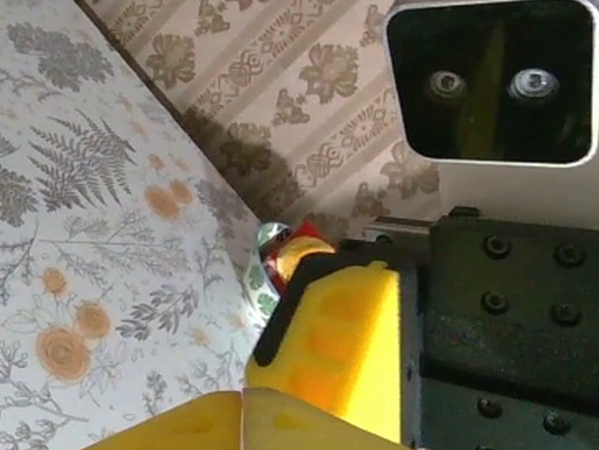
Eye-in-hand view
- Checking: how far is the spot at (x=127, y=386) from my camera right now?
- 17.2in
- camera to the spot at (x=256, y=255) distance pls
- 23.8in
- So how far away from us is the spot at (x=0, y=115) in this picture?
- 19.5in
